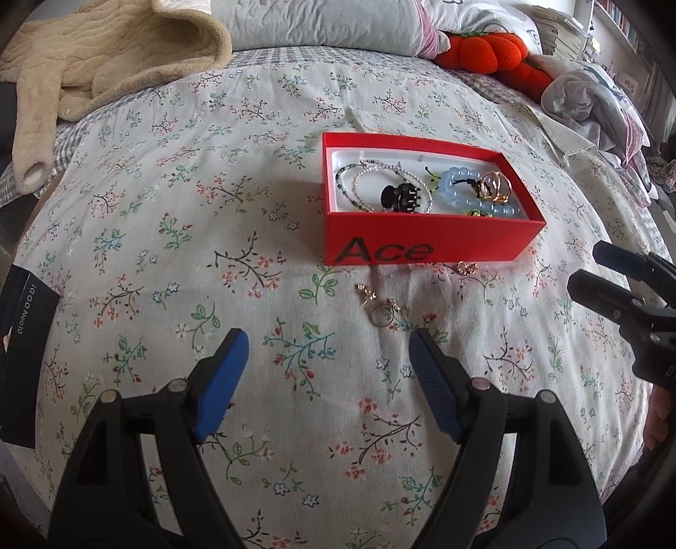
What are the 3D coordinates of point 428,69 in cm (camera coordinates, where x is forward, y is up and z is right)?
(43.3, 44.6, 23.1)

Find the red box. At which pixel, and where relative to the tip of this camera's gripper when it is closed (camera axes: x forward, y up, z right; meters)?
(427, 241), offset (0.037, 0.052, 0.069)

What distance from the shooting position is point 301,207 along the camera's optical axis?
219mm

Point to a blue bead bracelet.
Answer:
(465,190)

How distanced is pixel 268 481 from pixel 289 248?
16.3 cm

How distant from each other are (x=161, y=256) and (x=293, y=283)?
114 millimetres

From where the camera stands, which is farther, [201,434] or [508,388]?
[508,388]

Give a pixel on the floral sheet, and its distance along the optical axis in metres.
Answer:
[211, 211], 0.211 metres

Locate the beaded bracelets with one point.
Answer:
(363, 186)

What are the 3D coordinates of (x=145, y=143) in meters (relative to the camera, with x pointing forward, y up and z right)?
(0.300, 0.192, -0.283)

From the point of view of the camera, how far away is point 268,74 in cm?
33.2

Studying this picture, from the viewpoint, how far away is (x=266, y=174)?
9.21 inches

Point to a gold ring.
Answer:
(380,315)

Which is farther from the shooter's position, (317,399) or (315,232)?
(315,232)

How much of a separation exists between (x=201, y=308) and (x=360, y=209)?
12.8 cm

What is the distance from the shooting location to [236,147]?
0.269 metres

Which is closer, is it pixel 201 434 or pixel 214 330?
pixel 201 434

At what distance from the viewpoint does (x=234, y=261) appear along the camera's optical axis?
183 mm

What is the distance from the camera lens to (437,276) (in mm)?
183

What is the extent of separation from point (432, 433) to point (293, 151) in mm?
277

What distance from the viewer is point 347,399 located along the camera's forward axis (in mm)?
143

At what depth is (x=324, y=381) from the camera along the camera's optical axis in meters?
0.148
